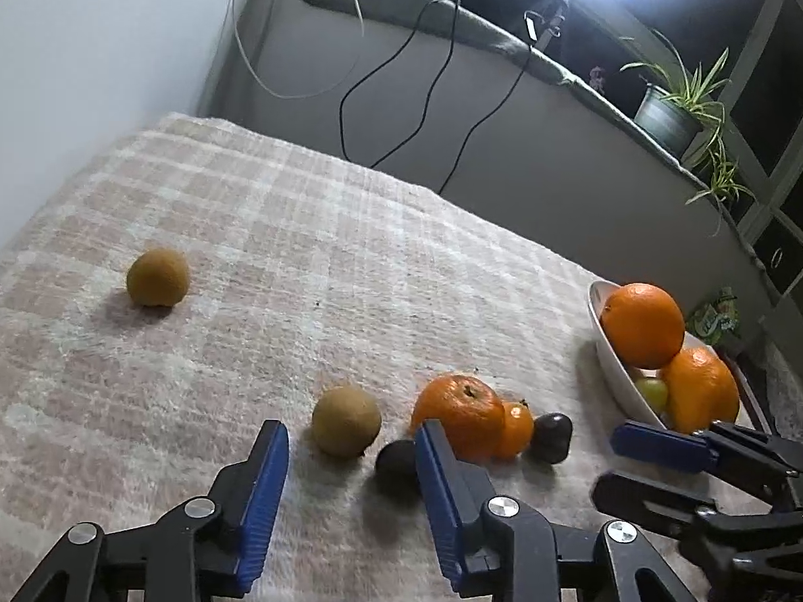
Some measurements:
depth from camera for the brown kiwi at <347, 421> ~13.6 centimetres
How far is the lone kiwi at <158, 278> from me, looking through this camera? ~15.0 centimetres
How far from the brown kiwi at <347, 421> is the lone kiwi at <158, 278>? ~9.4 centimetres
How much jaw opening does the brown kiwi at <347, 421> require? ~2.5 centimetres
